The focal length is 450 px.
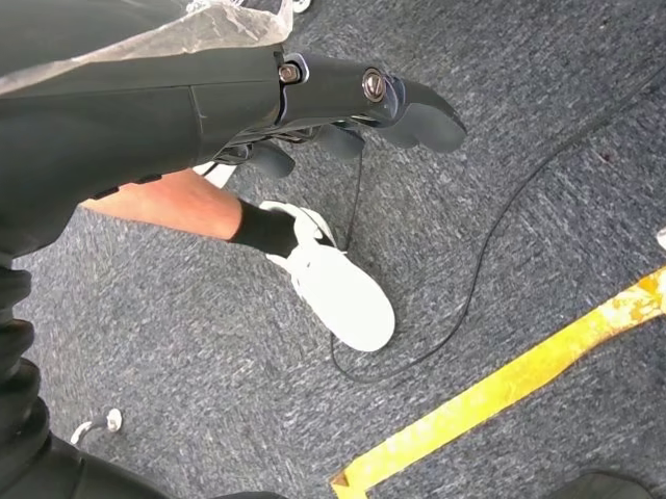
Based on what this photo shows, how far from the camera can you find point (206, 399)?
2.774 ft

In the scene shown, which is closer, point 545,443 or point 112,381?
point 545,443

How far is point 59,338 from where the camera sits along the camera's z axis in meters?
1.171

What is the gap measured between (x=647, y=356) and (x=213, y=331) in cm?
69.3

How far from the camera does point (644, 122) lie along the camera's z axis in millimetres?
540

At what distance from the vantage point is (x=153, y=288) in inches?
39.30

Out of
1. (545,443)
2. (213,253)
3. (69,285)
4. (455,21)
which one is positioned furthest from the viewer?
(69,285)

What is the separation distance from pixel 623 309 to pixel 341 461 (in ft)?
1.422

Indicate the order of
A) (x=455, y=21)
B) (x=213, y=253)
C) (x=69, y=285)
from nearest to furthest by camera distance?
1. (x=455, y=21)
2. (x=213, y=253)
3. (x=69, y=285)

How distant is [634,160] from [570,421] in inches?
12.60

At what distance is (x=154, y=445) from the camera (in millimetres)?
901

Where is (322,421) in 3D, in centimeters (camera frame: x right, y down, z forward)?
(-1.7, 26.9, 69.7)

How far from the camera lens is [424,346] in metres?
0.630

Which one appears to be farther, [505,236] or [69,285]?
[69,285]

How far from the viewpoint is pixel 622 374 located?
49.9cm

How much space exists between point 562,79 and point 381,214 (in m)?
0.310

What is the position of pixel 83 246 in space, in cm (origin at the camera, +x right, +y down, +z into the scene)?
(-66.6, -0.7, 118.8)

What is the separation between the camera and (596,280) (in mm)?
532

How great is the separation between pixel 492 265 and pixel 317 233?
0.835ft

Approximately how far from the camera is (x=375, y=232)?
27.83 inches

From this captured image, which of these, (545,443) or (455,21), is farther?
(455,21)

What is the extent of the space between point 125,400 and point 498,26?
1017mm

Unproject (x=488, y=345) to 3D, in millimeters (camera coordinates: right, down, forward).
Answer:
(203, 126, 583)
